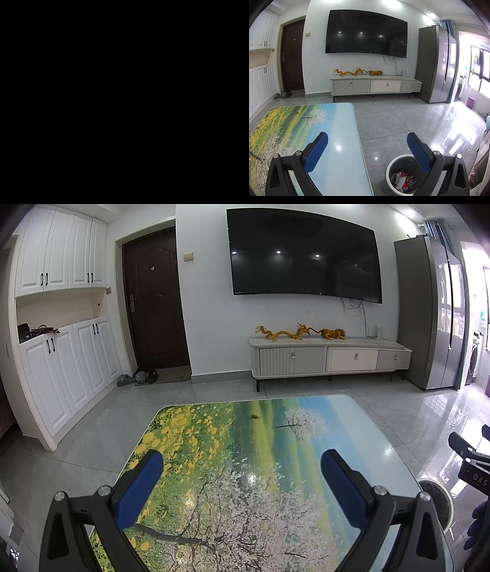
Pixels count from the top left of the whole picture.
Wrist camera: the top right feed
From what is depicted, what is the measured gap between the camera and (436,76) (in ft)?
4.884

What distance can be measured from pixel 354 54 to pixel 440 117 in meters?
1.872

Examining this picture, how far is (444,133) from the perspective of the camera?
35.84 inches

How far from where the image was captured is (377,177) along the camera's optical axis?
488 mm

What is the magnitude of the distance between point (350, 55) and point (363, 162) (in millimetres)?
1644

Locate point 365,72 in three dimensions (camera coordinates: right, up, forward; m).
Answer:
(-0.074, 0.463, 1.683)

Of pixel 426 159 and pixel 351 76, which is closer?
pixel 426 159

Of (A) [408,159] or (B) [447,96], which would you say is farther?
(B) [447,96]

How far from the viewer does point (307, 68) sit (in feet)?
4.620

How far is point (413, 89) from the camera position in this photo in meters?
1.856

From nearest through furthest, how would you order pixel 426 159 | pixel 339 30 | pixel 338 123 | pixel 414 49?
1. pixel 426 159
2. pixel 338 123
3. pixel 339 30
4. pixel 414 49

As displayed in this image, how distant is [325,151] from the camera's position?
221mm

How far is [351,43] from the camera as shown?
139.9 cm

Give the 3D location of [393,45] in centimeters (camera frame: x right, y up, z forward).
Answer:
(47.5, 102.8, 160.3)

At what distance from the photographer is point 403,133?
3.090 feet

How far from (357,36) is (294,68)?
174.7cm

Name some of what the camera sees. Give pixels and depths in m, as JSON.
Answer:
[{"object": "round white bin", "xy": [390, 163], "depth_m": 0.374}]

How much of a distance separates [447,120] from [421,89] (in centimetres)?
91.6
